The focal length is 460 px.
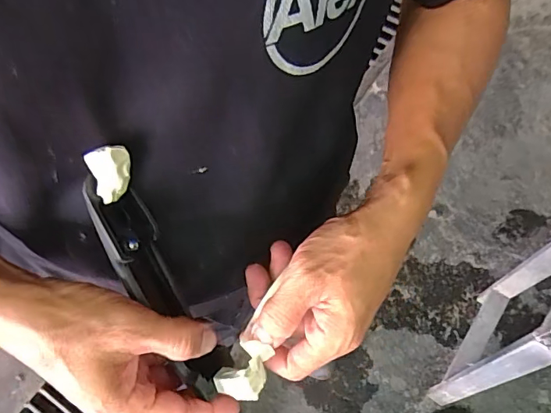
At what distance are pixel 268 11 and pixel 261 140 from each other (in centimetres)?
7.8

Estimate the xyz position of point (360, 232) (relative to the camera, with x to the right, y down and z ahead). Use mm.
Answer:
(53, 17, 288)

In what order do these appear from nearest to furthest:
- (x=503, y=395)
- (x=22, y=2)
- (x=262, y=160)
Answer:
(x=22, y=2) < (x=262, y=160) < (x=503, y=395)

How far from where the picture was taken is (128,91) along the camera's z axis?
23.4 centimetres

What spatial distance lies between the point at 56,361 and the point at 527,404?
53.60 inches

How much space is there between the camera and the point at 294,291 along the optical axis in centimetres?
28.4

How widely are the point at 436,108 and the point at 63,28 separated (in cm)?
24.0

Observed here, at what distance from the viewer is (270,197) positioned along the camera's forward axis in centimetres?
33.3

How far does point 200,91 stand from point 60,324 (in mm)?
151

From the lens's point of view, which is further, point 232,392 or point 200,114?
point 232,392

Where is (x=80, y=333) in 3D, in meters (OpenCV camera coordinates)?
(-0.111, 0.073, 0.259)

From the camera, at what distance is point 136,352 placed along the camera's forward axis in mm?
273

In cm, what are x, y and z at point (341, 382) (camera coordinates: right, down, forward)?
(18.9, 50.9, 126.9)

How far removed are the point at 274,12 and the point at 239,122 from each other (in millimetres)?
62

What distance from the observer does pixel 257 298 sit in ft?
1.08

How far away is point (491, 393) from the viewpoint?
123.9 cm

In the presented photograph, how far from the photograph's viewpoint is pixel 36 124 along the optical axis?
0.762ft

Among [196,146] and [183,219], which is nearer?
[196,146]

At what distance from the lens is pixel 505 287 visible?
3.715 ft

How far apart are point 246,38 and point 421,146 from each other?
150mm

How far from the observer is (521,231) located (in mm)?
1500

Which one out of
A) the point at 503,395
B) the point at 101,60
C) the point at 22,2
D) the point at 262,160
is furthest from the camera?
the point at 503,395
